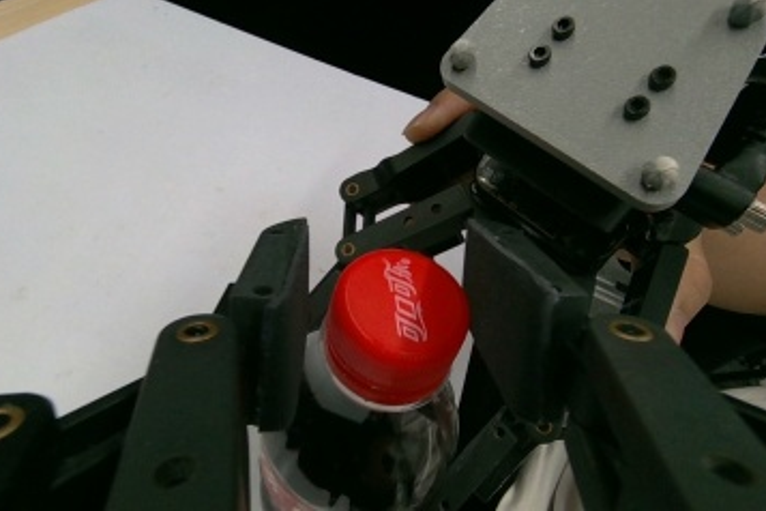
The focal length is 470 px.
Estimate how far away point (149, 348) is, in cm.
27.9
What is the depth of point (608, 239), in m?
0.137
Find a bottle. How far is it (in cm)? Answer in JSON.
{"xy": [361, 454], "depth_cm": 12.5}
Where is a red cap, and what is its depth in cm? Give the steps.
Position in the image: (398, 312)
Edge pixels: (362, 395), (425, 256)
Size in pixels = √((425 − 362)² + (395 − 256)²) = 153 px
Real size ≈ 3.5 cm
Distance = focal length × real size ÷ size in pixels = 470 × 3.5 ÷ 153 = 10.8 cm
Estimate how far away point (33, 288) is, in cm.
28.6
